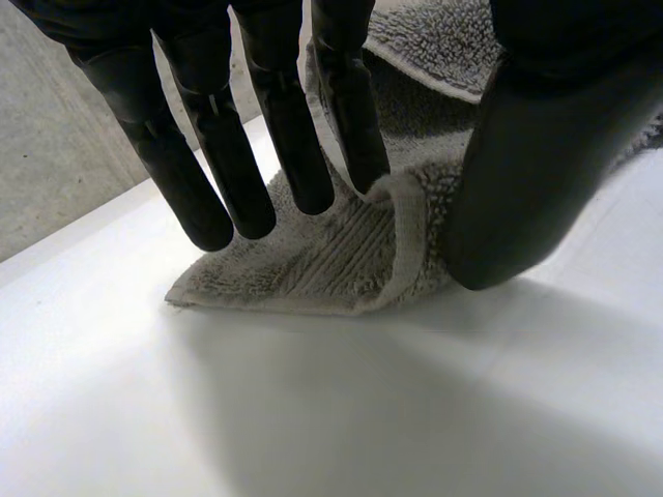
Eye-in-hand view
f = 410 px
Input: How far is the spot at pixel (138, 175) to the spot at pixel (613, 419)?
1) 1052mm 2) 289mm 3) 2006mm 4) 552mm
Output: 4
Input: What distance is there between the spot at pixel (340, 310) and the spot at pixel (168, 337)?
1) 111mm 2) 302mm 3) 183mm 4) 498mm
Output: 1
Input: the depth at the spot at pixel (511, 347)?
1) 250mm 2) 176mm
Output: 2
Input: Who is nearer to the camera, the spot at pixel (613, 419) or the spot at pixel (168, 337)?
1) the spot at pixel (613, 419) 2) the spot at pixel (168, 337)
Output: 1
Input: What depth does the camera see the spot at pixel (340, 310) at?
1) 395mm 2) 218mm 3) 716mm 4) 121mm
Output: 2
